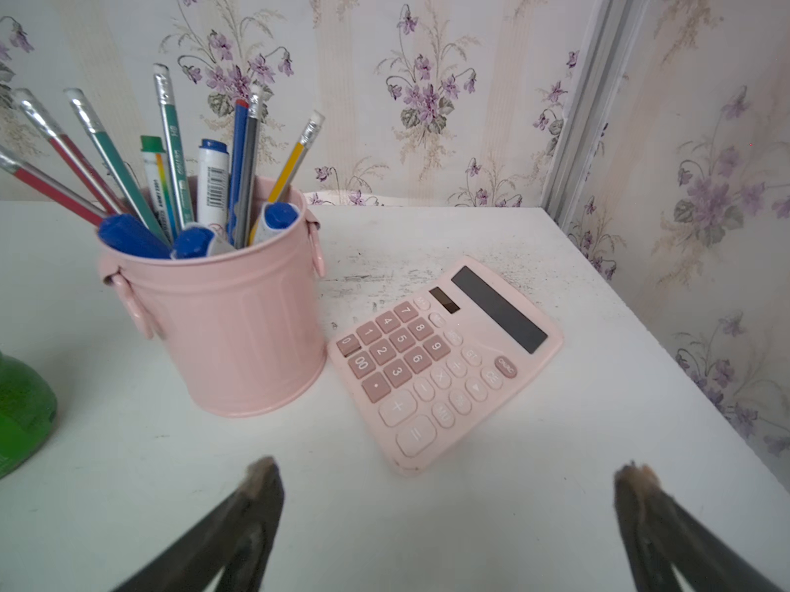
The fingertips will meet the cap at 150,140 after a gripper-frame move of 16.6 centimeters to the left, 7.7 centimeters up and 13.9 centimeters forward.
